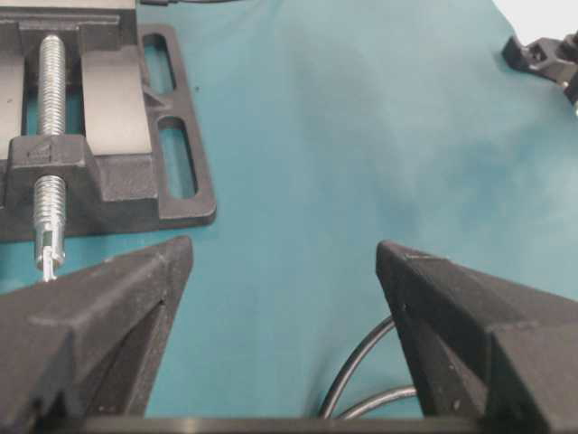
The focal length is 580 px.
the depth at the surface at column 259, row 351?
~28.4 centimeters
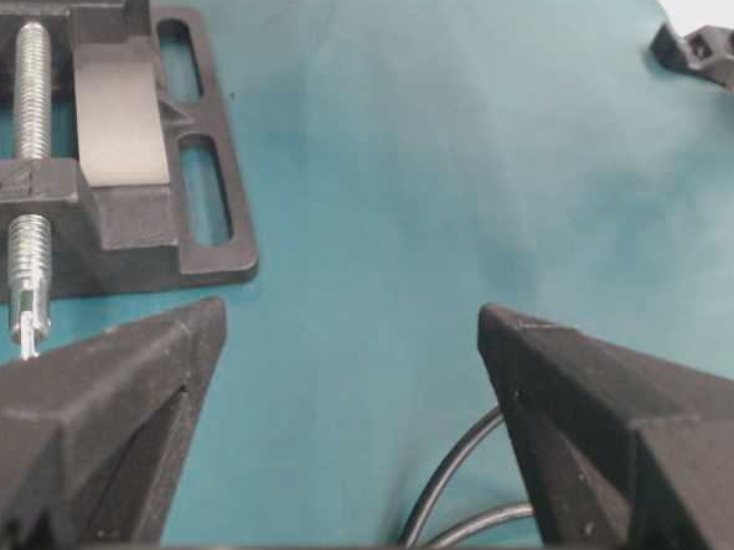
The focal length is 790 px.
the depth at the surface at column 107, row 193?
~30.2 centimeters
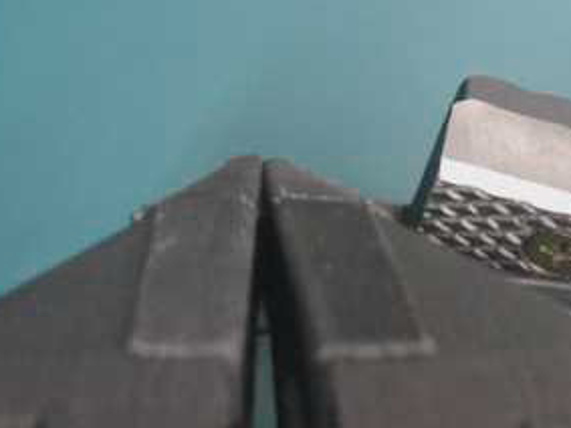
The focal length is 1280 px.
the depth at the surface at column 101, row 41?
~26.1 centimeters
